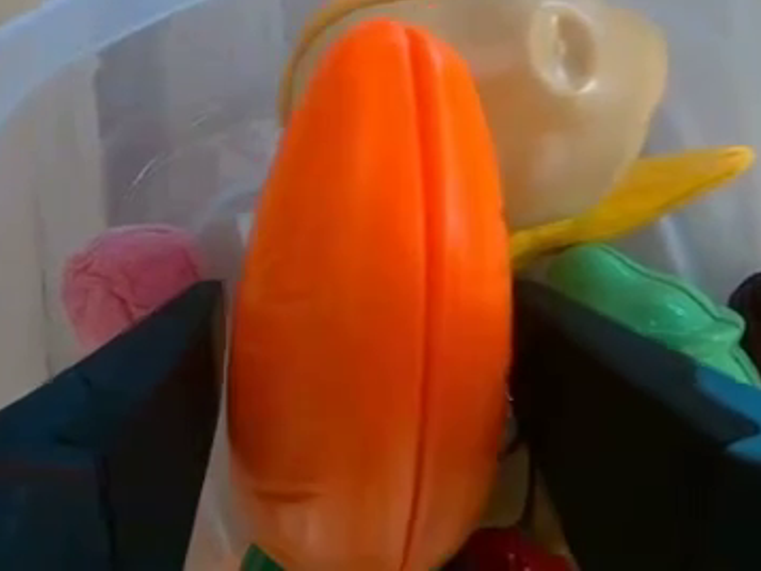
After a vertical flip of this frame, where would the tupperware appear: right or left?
Left.
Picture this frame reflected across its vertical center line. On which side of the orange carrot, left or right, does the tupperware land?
Right.
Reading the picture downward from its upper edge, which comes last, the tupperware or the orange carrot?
The orange carrot.
